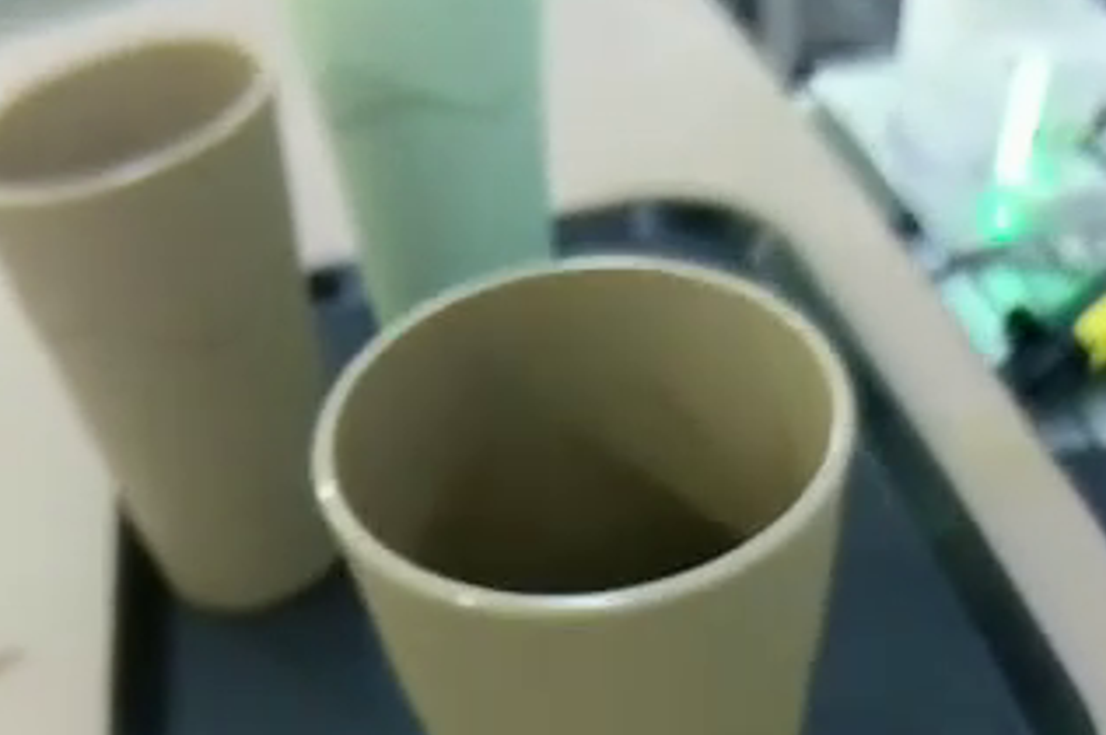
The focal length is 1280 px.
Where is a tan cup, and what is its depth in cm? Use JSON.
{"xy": [579, 470], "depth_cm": 25.7}
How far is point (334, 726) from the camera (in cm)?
36.0
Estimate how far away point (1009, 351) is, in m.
0.638
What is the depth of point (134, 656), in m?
0.373
